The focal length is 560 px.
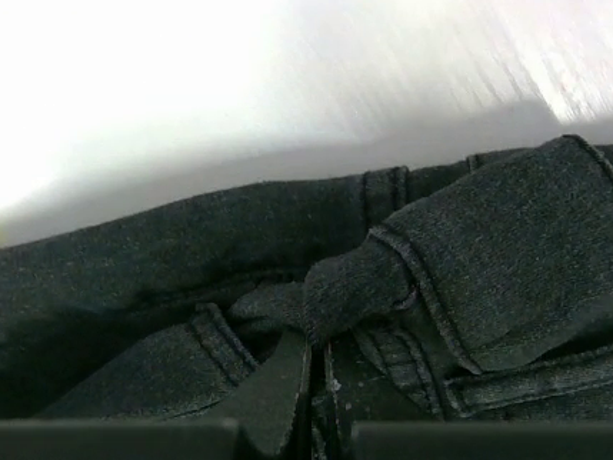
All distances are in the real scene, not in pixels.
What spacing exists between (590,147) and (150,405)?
0.14 meters

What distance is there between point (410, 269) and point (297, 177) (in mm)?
53

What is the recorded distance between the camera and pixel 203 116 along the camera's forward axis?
173 millimetres

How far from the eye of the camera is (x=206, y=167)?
0.18 meters

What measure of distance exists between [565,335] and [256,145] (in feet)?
0.33

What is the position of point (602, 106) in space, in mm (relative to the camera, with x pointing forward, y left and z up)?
(151, -81, 34)

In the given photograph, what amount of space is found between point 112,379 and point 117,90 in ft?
0.30

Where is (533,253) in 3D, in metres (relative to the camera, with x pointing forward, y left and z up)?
(0.135, -0.056, -0.006)

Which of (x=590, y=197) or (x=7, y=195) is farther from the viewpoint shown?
(x=7, y=195)

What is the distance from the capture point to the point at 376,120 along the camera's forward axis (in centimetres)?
16.3

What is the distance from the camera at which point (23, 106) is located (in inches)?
7.23

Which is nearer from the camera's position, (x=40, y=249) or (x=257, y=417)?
(x=257, y=417)

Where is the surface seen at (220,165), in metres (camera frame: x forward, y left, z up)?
(0.176, 0.027, 0.020)

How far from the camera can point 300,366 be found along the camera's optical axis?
103 mm

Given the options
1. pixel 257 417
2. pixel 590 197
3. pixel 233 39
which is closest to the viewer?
pixel 257 417

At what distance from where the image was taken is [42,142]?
0.613 feet

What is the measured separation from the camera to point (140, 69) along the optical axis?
0.565 ft

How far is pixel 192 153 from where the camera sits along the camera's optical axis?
6.97 inches

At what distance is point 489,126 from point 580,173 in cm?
3.2

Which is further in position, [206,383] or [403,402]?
[206,383]

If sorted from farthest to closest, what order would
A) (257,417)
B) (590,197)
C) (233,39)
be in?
(233,39) → (590,197) → (257,417)

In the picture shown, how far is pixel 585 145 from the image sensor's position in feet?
0.44

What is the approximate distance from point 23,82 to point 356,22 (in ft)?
0.35
